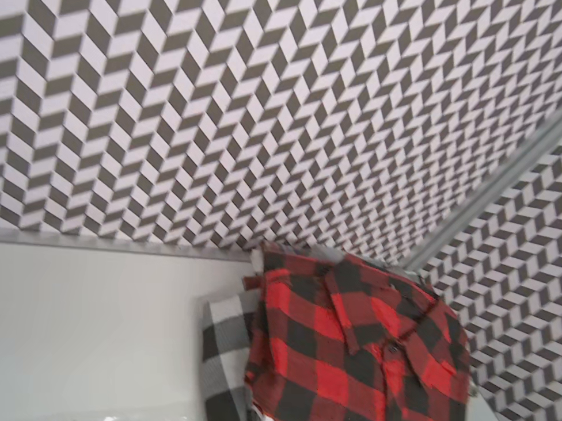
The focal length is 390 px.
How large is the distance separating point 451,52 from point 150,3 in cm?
44.1

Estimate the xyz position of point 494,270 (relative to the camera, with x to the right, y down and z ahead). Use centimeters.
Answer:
(39.6, 10.5, 89.0)

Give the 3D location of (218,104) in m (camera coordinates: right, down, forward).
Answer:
(-0.082, -0.127, 0.482)

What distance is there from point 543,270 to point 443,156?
0.838 ft

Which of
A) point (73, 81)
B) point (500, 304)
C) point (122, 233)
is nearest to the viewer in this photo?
point (73, 81)

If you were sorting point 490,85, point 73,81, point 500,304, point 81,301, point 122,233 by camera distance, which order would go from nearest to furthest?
point 73,81 → point 81,301 → point 122,233 → point 490,85 → point 500,304

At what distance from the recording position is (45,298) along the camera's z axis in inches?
16.83

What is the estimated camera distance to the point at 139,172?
49.8cm

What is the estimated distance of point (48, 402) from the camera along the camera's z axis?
0.359 m

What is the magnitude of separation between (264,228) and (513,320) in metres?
0.502

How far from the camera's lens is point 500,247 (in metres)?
0.884

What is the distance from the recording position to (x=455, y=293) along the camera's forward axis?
939mm

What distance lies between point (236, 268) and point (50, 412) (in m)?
0.367

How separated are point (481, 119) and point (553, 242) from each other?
24.5 cm

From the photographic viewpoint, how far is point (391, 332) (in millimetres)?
556

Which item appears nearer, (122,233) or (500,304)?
(122,233)

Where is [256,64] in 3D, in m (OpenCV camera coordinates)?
(-0.033, -0.166, 0.465)

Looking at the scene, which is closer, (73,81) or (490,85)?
(73,81)

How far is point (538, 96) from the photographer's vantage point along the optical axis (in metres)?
0.789

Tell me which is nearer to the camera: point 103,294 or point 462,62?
point 103,294

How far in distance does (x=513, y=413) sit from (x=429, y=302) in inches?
15.50

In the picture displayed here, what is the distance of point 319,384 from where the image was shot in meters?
0.460

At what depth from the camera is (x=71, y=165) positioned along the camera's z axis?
1.432 feet
